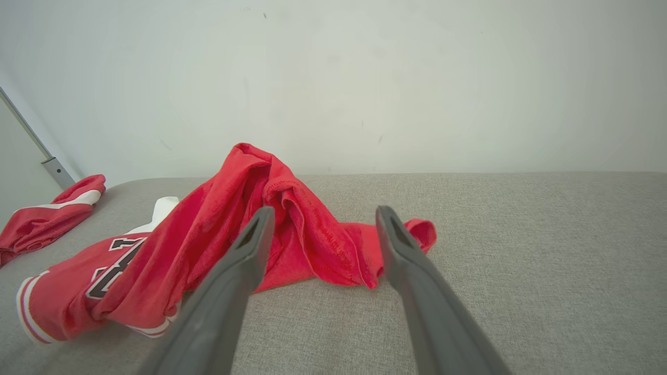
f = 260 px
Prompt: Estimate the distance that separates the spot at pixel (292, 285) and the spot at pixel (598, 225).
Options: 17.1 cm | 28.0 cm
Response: 28.0 cm

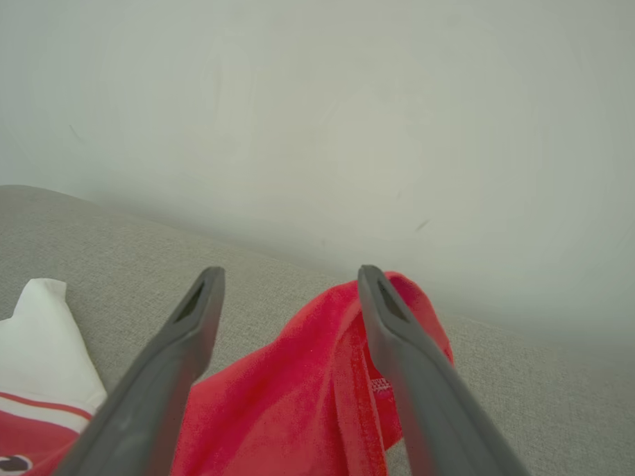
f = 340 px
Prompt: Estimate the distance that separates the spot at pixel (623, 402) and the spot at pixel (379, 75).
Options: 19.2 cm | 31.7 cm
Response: 31.7 cm

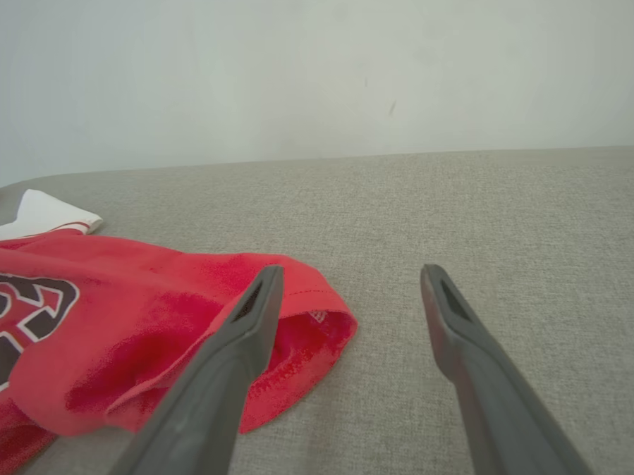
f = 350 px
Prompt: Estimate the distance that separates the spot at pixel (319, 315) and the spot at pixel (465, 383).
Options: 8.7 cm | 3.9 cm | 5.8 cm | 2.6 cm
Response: 8.7 cm

